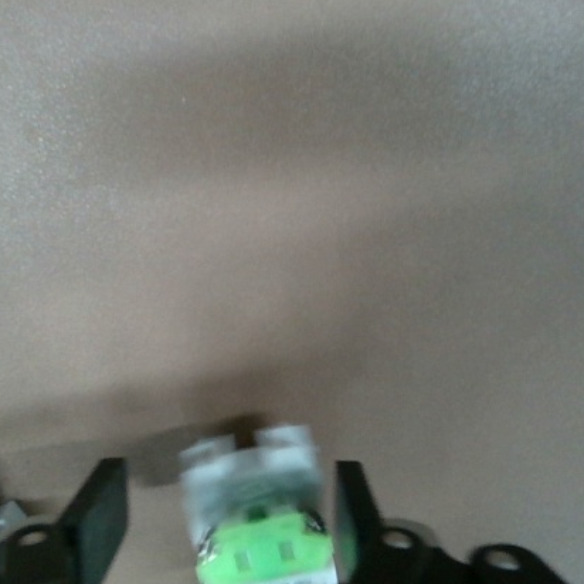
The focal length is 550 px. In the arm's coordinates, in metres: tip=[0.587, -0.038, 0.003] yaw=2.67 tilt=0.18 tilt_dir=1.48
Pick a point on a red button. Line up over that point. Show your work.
Red button: at (257, 539)
Going straight down, the gripper lands at: (229, 505)
Gap right in the picture ≈ 0.007 m
Gap up in the picture ≈ 0.001 m
Picture right, in the arm's axes = (cos(yaw), sin(yaw)) = (cos(2.67), sin(2.67)) = (-0.891, 0.454)
Picture up, in the arm's axes = (-sin(yaw), cos(yaw)) = (-0.454, -0.891)
Move = gap right × picture right + gap up × picture up = 0.007 × (-0.891, 0.454) + 0.001 × (-0.454, -0.891) = (-0.007, 0.002) m
Target = tip + move = (0.587, -0.038) + (-0.007, 0.002) = (0.580, -0.036) m
Length of the move = √((-0.007)² + 0.002²) = 0.007 m
Already lined up (within 0.02 m)? 0.007 < 0.02, so yes
